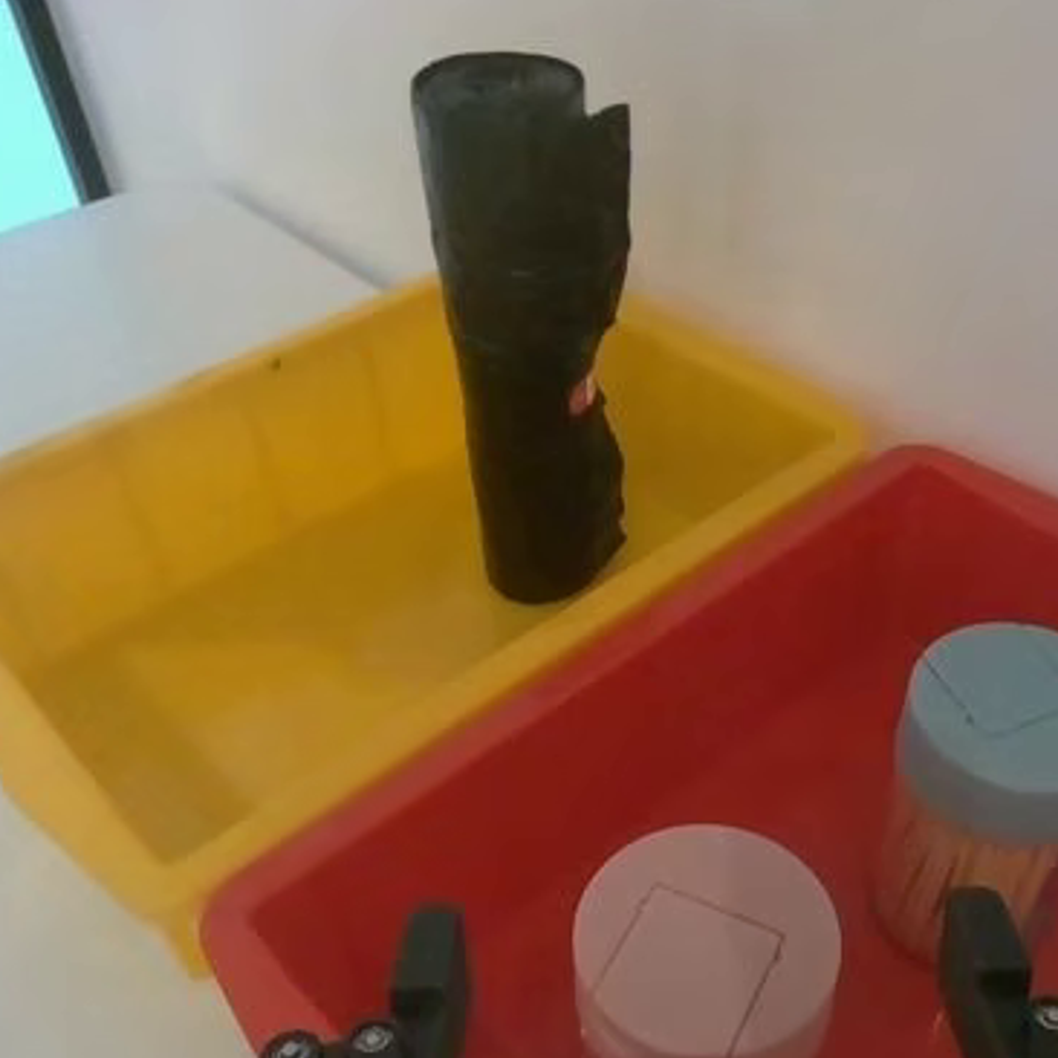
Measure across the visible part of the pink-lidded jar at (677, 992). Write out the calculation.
True size ≈ 4.6 cm
Edge pixels: (576, 992), (836, 992)
Size in pixels = 836 - 576 = 260 px
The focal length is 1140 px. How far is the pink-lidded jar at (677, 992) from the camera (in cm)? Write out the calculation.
Depth = focal length * true size / size in pixels = 1140 * 4.6 / 260 = 20.2 cm
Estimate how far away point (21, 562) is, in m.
0.365
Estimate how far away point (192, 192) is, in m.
0.617
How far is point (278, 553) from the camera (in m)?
0.422
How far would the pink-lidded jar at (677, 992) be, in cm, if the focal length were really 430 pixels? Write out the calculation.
Depth = focal length * true size / size in pixels = 430 * 4.6 / 260 = 7.6 cm
